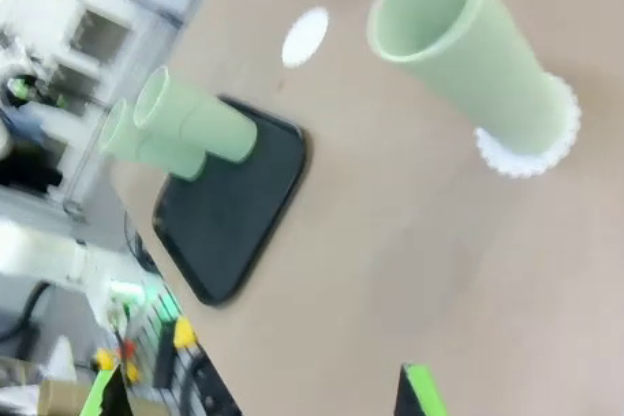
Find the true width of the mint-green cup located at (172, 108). 7.1 cm.
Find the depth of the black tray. 71.1 cm.
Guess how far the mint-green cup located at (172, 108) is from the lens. 60.8 cm.
